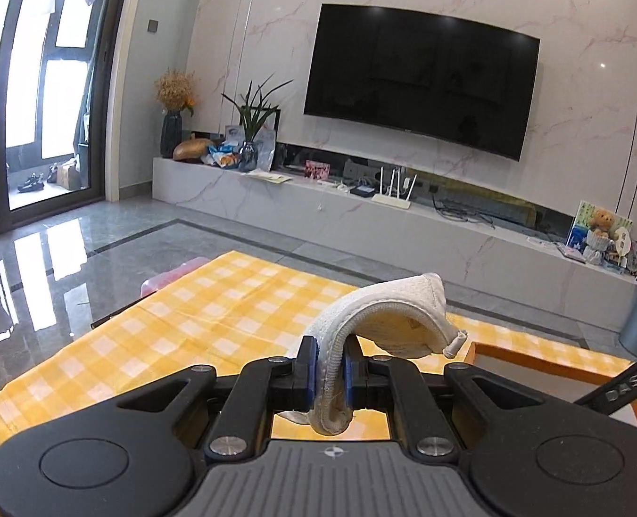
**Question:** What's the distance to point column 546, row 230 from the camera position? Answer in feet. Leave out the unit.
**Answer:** 5.3

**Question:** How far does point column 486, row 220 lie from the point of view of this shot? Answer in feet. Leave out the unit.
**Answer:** 5.6

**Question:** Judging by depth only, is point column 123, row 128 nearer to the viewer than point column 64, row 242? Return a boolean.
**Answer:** false

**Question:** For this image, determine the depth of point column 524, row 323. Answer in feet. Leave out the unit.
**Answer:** 4.5

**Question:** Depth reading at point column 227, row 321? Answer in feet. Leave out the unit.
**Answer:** 1.6

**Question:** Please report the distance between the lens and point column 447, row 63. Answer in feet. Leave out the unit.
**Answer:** 4.8

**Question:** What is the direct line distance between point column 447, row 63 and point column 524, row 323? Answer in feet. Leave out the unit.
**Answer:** 4.2

